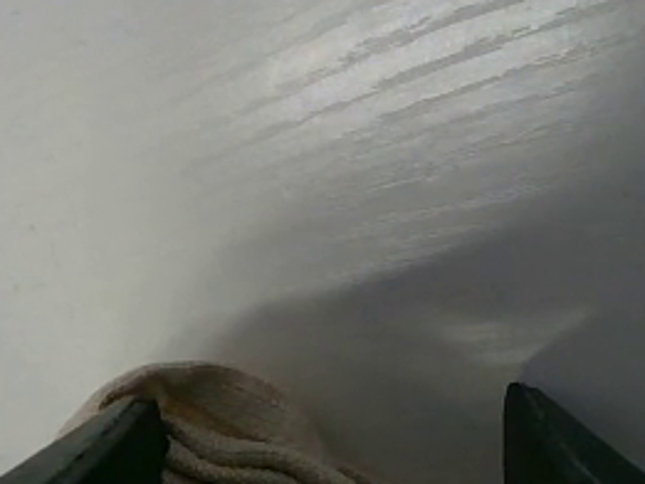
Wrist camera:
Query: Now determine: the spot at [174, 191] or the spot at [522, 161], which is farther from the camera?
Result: the spot at [174, 191]
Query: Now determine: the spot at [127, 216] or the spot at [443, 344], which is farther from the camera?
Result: the spot at [127, 216]
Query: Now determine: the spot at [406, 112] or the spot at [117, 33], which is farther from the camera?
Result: the spot at [117, 33]
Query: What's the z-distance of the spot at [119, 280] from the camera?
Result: ~18.5 centimeters
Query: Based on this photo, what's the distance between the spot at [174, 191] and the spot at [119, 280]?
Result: ~2.5 centimeters
